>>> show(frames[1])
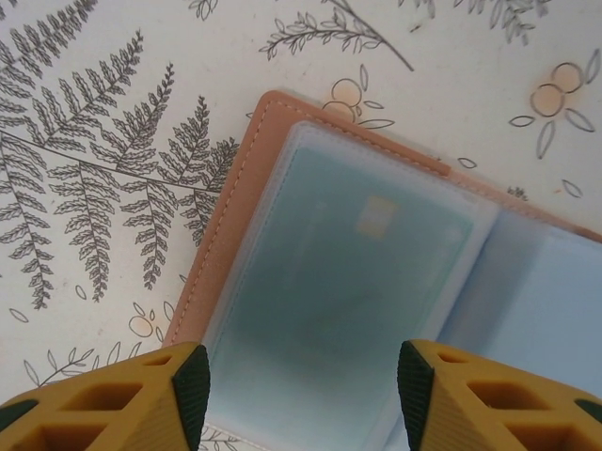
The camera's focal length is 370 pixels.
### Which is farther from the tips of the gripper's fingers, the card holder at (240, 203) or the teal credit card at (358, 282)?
card holder

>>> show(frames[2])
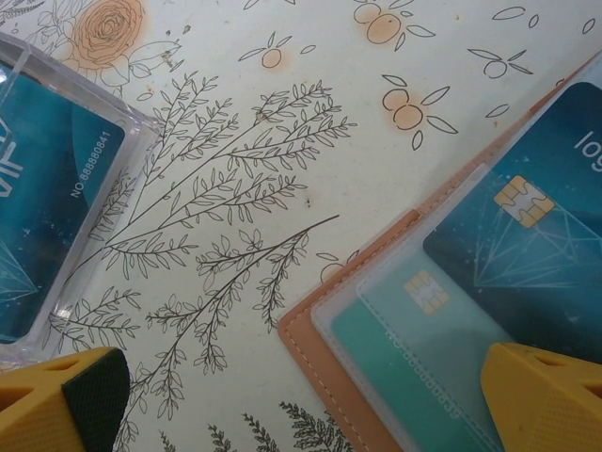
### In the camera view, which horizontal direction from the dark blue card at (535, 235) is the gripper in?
left

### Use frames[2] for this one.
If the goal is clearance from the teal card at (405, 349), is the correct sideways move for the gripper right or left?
left

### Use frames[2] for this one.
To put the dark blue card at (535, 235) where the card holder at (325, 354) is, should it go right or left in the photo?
left

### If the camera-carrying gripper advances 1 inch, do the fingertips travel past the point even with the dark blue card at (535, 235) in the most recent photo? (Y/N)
Y

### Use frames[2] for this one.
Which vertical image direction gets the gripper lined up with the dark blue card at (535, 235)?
up

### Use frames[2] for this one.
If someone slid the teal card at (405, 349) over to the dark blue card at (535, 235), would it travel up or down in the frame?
up

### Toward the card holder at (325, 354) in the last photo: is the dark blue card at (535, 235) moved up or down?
down

